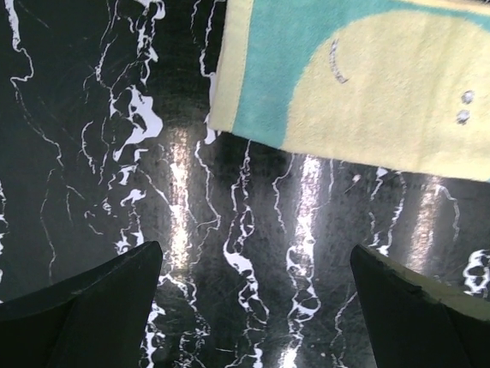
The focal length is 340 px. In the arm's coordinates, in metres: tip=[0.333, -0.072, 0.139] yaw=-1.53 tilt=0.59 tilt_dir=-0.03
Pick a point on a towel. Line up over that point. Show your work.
Towel: pixel (412, 85)
Spot straight below the gripper: (250, 189)
Gap right in the image ≈ 0.118 m
Gap up in the image ≈ 0.082 m
Image right, in the arm's axes = (cos(yaw), sin(yaw)) = (cos(-1.53), sin(-1.53)) = (0.041, -0.999)
Image up, in the arm's axes = (-sin(yaw), cos(yaw)) = (0.999, 0.041)
Move = gap right * image right + gap up * image up = 0.118 * (0.041, -0.999) + 0.082 * (0.999, 0.041) = (0.087, -0.115) m
Target = tip + move = (0.333, -0.072) + (0.087, -0.115) = (0.420, -0.187) m
Length of the move = sqrt(0.087^2 + (-0.115)^2) = 0.144 m
Lined up before the move (within 0.02 m)? 0.144 >= 0.02, so no
